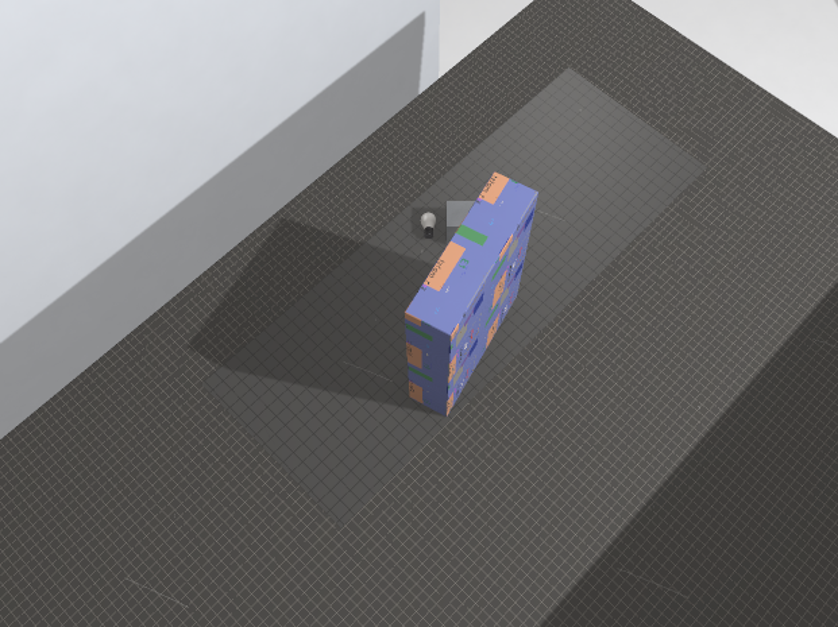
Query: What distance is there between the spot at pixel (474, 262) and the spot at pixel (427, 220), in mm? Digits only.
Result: 293
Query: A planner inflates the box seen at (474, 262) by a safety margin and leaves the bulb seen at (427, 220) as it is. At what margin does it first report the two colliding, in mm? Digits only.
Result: 84
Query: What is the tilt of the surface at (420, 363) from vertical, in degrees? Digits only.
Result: 0
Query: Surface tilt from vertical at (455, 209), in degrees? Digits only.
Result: 90
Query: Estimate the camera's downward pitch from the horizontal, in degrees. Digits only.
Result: 65
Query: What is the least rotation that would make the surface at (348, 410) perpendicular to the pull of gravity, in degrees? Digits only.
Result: 0
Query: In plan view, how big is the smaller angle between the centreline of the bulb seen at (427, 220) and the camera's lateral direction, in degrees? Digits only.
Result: 88
